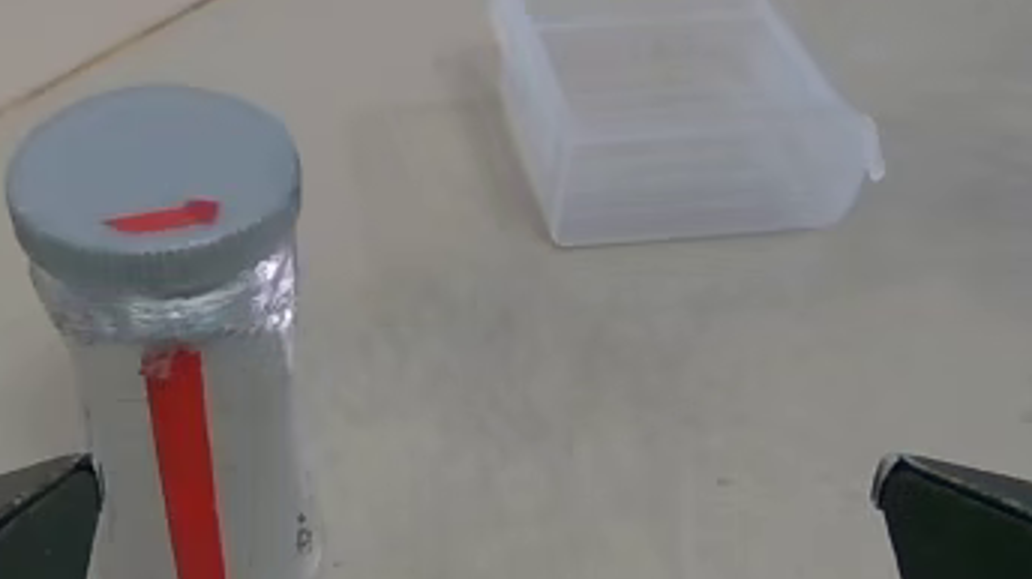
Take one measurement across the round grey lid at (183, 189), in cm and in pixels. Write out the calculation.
True size ~ 4.8 cm
Endpoints: (7, 189), (298, 189)
Size in the image = 298 - 7 = 291 px
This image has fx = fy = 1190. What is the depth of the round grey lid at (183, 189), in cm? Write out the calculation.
Distance from the camera = focal length * true size / size in the image = 1190 * 4.8 / 291 = 19.6 cm
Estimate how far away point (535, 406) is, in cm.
30.3
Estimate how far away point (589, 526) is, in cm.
27.8
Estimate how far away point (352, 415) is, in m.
0.301
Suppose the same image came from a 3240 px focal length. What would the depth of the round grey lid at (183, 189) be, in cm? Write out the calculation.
Distance from the camera = focal length * true size / size in the image = 3240 * 4.8 / 291 = 53.4 cm
